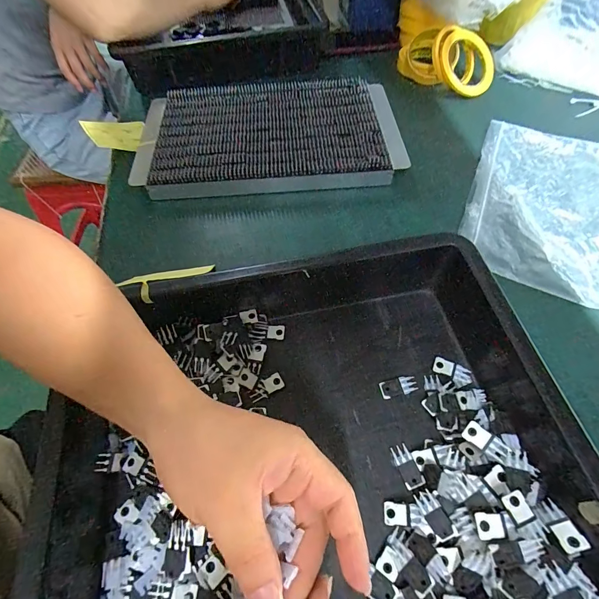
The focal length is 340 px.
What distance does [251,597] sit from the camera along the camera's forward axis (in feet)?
0.556

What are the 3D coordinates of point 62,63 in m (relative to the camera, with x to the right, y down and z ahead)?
(-0.459, -0.457, 0.666)

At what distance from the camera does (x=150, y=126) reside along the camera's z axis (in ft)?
1.723

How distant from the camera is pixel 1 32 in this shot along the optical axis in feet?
2.104

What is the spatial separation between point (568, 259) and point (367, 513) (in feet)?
1.197

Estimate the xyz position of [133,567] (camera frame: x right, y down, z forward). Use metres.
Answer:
(-0.122, 0.197, 0.252)

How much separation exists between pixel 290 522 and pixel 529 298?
34.1 centimetres

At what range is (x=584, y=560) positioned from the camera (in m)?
0.229

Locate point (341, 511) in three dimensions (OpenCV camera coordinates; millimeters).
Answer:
(23, 118, 191)

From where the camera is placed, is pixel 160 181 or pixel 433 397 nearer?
pixel 433 397

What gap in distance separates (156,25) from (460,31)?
55.2 cm

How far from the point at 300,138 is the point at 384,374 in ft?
1.182

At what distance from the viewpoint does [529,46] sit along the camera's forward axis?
0.653 meters

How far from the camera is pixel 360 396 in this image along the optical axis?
321mm

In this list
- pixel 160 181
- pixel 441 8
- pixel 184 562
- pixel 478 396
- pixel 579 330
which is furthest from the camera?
pixel 441 8

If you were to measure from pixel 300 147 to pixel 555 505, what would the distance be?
1.561 feet

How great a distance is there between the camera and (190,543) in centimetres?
25.7

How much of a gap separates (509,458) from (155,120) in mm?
615

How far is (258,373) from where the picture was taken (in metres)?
0.327

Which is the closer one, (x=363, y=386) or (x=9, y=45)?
(x=363, y=386)

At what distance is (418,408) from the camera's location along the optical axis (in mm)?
311

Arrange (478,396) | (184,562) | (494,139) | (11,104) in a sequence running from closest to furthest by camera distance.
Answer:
1. (184,562)
2. (478,396)
3. (494,139)
4. (11,104)

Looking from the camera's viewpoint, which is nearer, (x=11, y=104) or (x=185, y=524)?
(x=185, y=524)
